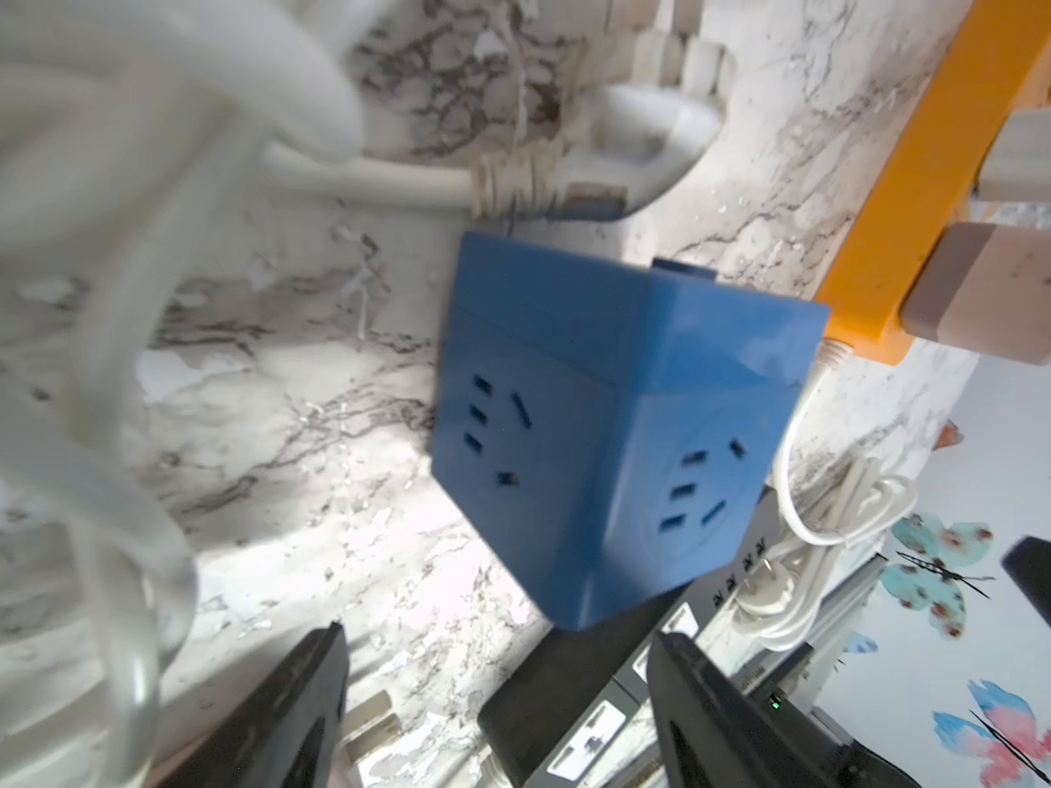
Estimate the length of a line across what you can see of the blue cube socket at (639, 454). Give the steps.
True size ≈ 7.9 cm
Edge pixels: (436, 410), (765, 482)
Size in pixels = √((765 - 436)² + (482 - 410)²) = 337 px
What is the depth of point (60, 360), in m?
0.075
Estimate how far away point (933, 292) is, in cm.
18.1
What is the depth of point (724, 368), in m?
0.078
